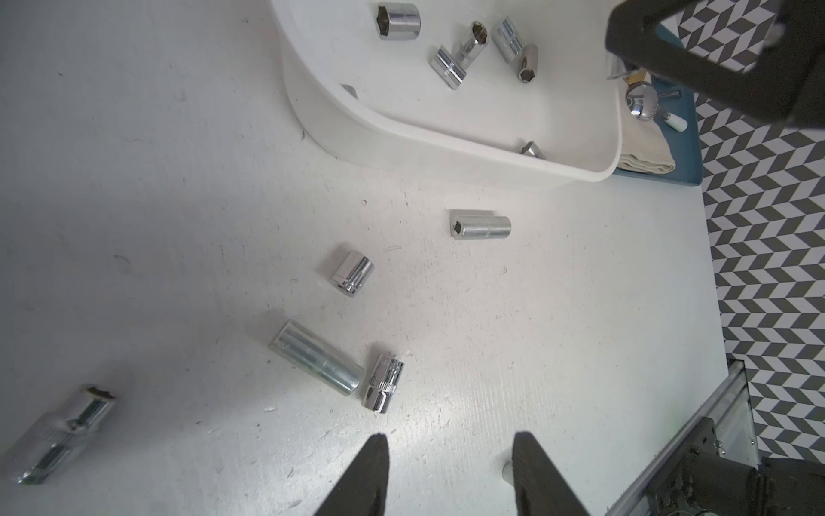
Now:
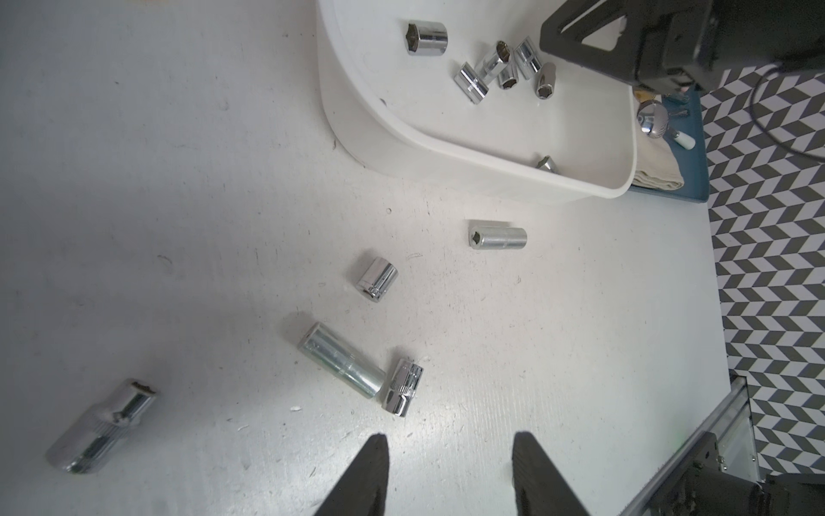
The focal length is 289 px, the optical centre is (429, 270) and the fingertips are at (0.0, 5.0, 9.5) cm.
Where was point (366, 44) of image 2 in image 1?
[334, 28]
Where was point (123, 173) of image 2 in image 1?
[71, 170]
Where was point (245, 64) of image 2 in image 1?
[202, 52]
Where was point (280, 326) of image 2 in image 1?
[250, 324]
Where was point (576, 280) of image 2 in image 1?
[566, 268]
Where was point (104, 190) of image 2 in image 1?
[51, 188]
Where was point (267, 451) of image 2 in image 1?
[240, 453]
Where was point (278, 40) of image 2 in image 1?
[238, 27]
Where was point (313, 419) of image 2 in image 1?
[288, 418]
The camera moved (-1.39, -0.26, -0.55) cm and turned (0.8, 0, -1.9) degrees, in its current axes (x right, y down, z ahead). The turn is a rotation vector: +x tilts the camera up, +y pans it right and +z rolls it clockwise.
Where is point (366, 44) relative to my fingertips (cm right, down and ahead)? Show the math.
In image 1: (334, 28)
Lens distortion: small
With the camera's turn undone = (334, 28) rotated by (-0.8, 0, 1.9) degrees = (343, 32)
Shift in x = 343 - 366 = -23 px
Pixels from centre = 343 - 429 = -86 px
Depth = (focal length * move right - pixels from centre * move ahead) / shift = (289 * (-1.39) - (-86) * (-0.55)) / (-23) = (-401.71 - 47.3) / (-23) = -449.01 / (-23) = 19.5 cm
Right of the camera ≈ -4.3 cm
Down from the camera ≈ -14.4 cm
Offset = (right, down, depth) - fingertips = (-4.3, -14.4, 19.5) - (0.0, 5.0, 9.5) = (-4.3, -19.4, 10.0) cm
Is that point where the fingertips would close? no
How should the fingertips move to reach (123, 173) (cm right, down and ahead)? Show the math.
In image 1: (71, 170)
Lens distortion: small
With the camera's turn undone = (71, 170) rotated by (-0.8, 0, 1.9) degrees = (76, 163)
Shift in x = 76 - 123 = -47 px
Pixels from centre = 76 - 429 = -353 px
Depth = (focal length * move right - pixels from centre * move ahead) / shift = (289 * (-1.39) - (-353) * (-0.55)) / (-47) = (-401.71 - 194.15) / (-47) = -595.86 / (-47) = 12.7 cm
Right of the camera ≈ -13.5 cm
Down from the camera ≈ -4.0 cm
Offset = (right, down, depth) - fingertips = (-13.5, -4.0, 12.7) - (0.0, 5.0, 9.5) = (-13.5, -9.0, 3.2) cm
Is that point where the fingertips would close? no
